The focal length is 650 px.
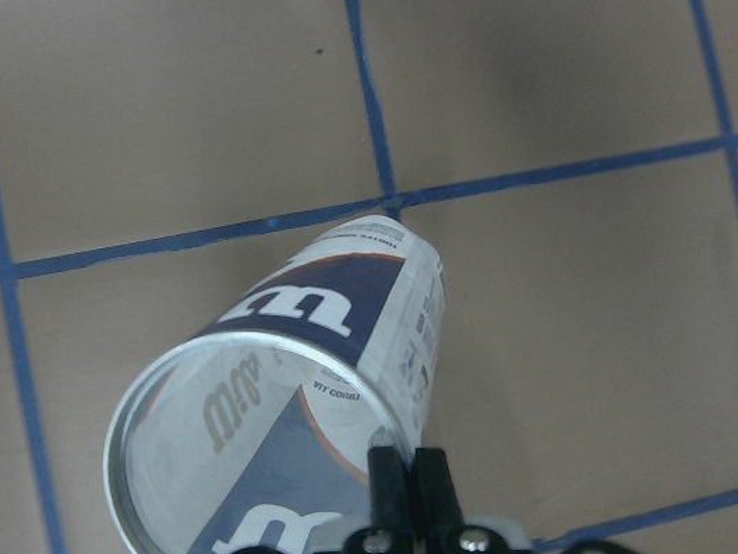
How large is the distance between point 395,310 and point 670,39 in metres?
0.37

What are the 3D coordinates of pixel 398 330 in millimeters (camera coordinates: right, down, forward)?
(9, 15, 189)

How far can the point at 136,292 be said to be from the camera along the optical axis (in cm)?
40.5

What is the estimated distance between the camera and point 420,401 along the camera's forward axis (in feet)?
0.58

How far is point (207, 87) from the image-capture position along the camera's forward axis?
0.41 metres

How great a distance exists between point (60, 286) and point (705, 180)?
1.426 feet

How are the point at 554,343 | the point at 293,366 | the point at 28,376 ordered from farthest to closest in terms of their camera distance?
the point at 554,343 → the point at 28,376 → the point at 293,366

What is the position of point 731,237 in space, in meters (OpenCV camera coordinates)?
(0.251, -0.027, 0.450)

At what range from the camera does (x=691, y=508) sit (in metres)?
0.44

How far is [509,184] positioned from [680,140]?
0.13 m

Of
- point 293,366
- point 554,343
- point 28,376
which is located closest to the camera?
point 293,366

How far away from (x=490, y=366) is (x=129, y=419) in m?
0.30

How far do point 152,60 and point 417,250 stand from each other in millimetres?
258

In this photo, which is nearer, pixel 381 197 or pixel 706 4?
pixel 381 197

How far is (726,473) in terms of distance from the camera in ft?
1.46

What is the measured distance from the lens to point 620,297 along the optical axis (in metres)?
0.44

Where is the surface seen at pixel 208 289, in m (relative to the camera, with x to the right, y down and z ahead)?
(-0.102, 0.008, 0.410)

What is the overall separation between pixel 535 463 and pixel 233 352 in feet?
0.94

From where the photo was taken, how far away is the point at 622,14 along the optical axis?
445mm

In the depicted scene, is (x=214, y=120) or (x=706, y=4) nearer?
(x=214, y=120)

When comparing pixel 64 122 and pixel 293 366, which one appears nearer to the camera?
pixel 293 366

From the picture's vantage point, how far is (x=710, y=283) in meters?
0.45

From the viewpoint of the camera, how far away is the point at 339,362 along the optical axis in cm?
16.1
